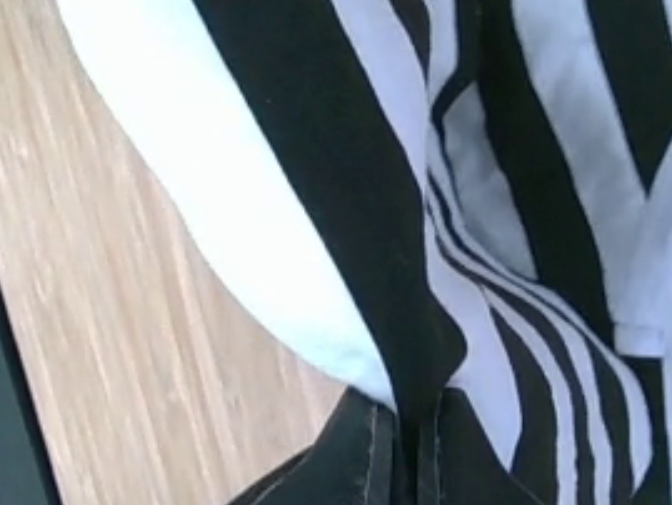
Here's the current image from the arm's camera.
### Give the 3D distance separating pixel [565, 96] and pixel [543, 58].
0.012m.

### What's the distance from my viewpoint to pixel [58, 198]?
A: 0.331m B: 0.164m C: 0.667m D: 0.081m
A: 0.331m

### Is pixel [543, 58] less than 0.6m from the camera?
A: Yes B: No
A: Yes

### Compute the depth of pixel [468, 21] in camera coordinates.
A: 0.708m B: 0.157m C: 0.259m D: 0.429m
C: 0.259m

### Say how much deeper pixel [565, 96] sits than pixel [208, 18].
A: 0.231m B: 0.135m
B: 0.135m

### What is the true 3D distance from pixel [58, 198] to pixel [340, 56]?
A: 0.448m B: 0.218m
B: 0.218m

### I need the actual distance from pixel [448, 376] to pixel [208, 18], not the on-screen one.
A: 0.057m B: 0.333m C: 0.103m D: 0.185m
A: 0.057m

